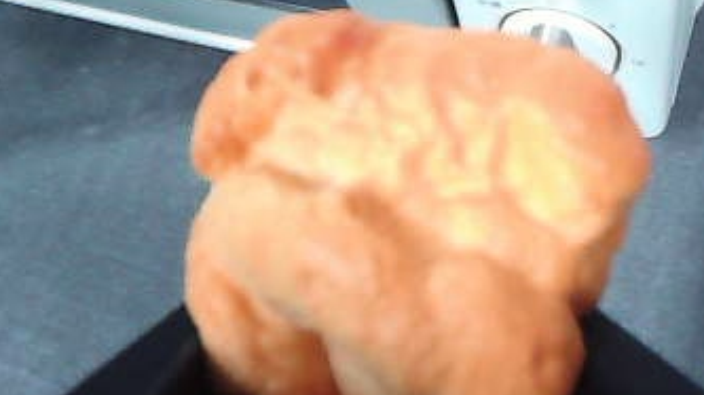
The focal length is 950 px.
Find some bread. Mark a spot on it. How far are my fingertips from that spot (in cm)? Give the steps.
Where the fingertips would meet: pixel (388, 316), depth ~ 12.3 cm
Bread: pixel (406, 197), depth ~ 9.4 cm
Ahead = object depth - fingertip depth = 9.4 - 12.3 = -2.9 cm
Right of the fingertips ~ 0.2 cm
Down from the fingertips ~ -1.9 cm
Straight-line distance = sqrt(ahead**2 + right**2 + down**2) = sqrt((-2.9)**2 + 0.2**2 + (-1.9)**2) = 3.5 cm
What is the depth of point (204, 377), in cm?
10.5
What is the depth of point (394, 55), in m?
0.101
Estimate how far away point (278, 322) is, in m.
0.094
